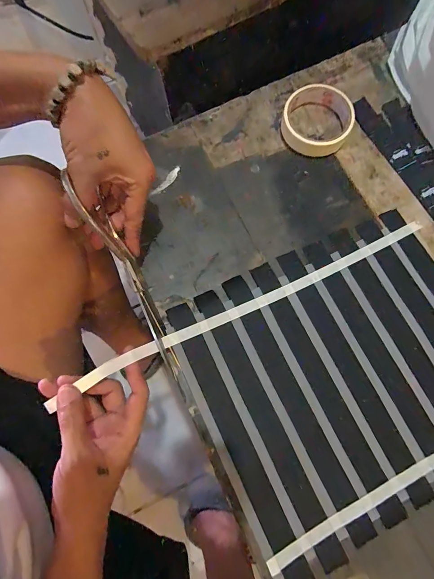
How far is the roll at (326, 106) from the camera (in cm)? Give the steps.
Edge pixels: (280, 121), (355, 121)
Physical span: about 9.8 cm
Apparent span = 355 - 280 = 75 px
Focal length: about 310 px
Depth = focal length * physical span / apparent span = 310 * 9.8 / 75 = 40.5 cm
